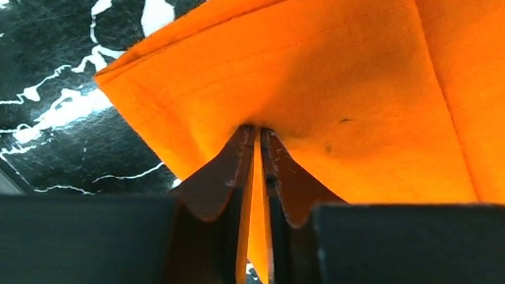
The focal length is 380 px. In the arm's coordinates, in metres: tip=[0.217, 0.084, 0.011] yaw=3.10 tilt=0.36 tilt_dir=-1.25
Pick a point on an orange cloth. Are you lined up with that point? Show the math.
Orange cloth: at (401, 51)
Going straight down, the gripper lands at: (256, 136)
Gap right in the picture ≈ 0.047 m
Gap up in the picture ≈ 0.042 m
Picture right, in the arm's axes = (cos(yaw), sin(yaw)) = (cos(3.10), sin(3.10)) = (-0.999, 0.042)
Picture up, in the arm's axes = (-sin(yaw), cos(yaw)) = (-0.042, -0.999)
Move = gap right * picture right + gap up * picture up = 0.047 * (-0.999, 0.042) + 0.042 * (-0.042, -0.999) = (-0.049, -0.040) m
Target = tip + move = (0.217, 0.084) + (-0.049, -0.040) = (0.168, 0.044) m
Distance to move = sqrt((-0.049)^2 + (-0.040)^2) = 0.063 m
Lined up (within 0.02 m)? 0.063 >= 0.02, so no
